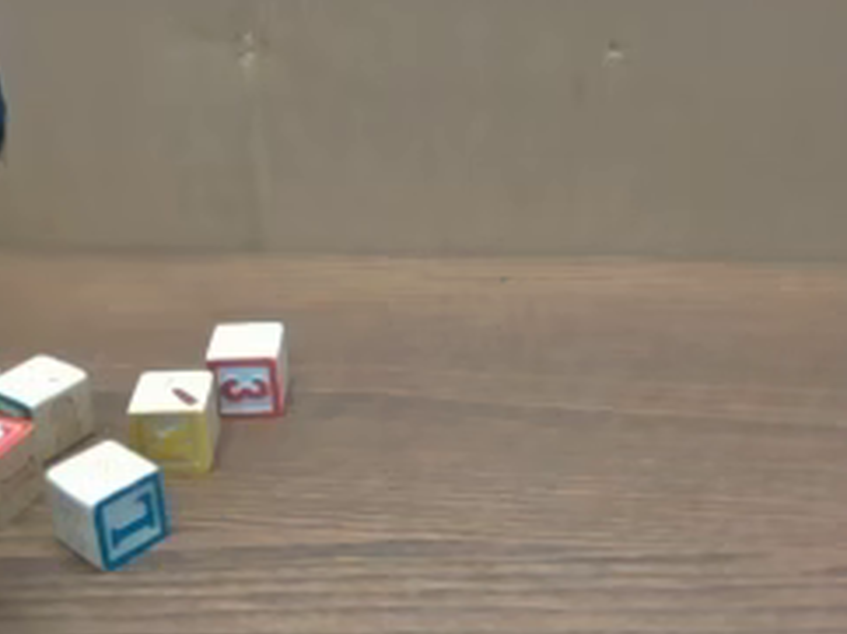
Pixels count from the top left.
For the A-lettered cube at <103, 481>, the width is 1.6 inches.
